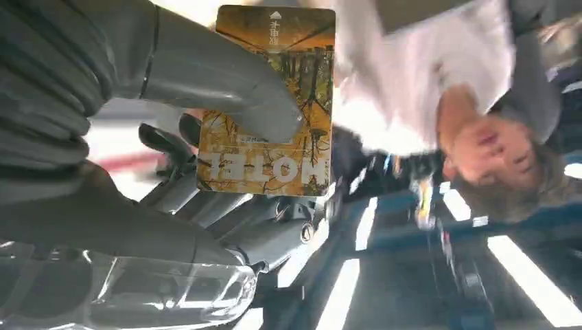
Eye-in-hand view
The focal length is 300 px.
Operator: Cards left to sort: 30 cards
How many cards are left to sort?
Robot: There are 30 cards left to sort.
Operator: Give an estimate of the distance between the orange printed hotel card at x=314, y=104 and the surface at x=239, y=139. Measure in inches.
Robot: The orange printed hotel card at x=314, y=104 and the surface at x=239, y=139 sit about 1.3 inches from each other.
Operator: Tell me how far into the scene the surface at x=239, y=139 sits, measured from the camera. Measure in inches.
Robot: The picture puts the surface at x=239, y=139 at a depth of 4.8 inches.
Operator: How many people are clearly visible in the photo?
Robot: One person is clearly visible in the photo.
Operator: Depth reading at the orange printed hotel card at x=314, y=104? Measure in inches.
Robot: The orange printed hotel card at x=314, y=104 has a depth from the camera of 4.8 inches.
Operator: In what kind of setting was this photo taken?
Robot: A brightly lit indoor space
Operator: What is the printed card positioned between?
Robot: The printed card is held between the dark fingers of the robotic gripper.
